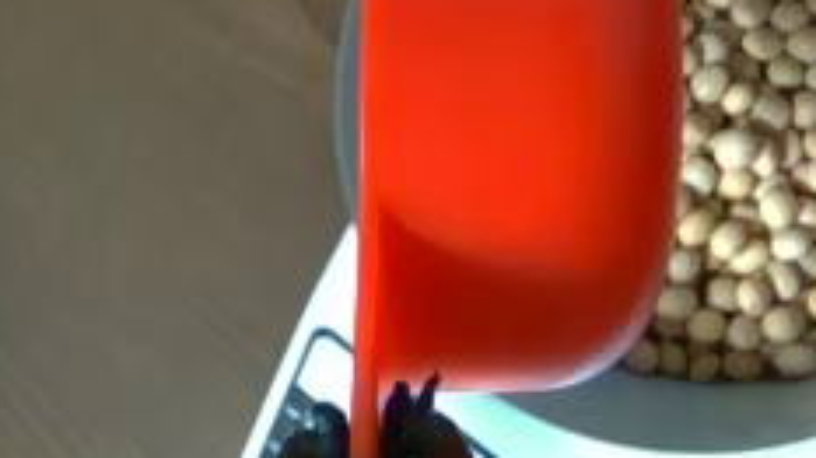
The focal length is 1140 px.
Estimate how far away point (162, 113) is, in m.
0.35
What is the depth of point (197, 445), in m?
0.32
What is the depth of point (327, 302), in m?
0.27
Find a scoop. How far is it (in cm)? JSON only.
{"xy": [516, 68], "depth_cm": 9.8}
